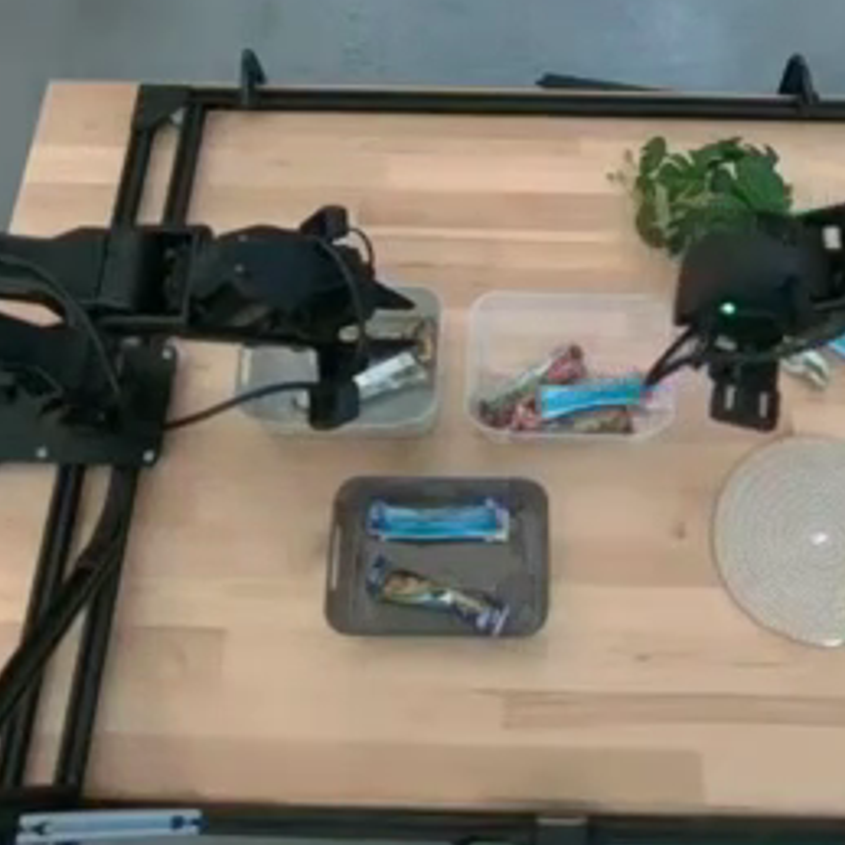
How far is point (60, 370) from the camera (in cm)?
89.4
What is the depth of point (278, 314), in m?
0.802
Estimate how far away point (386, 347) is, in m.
0.874
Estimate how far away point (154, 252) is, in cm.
75.6
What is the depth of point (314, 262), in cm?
81.0
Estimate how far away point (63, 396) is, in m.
0.905
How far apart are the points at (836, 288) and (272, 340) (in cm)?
43.1
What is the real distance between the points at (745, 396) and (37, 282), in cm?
52.8
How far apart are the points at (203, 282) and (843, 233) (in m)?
0.448
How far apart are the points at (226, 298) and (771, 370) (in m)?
0.427
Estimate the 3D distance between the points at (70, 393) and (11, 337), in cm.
6.8
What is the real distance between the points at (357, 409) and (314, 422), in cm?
4.1
